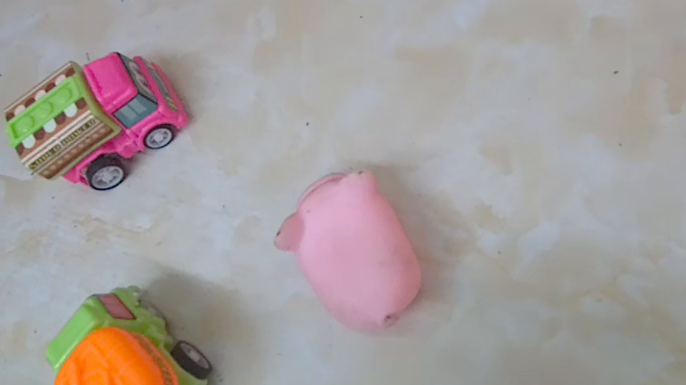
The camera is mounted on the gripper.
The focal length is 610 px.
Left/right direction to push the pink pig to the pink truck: left.
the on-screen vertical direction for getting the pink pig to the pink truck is up
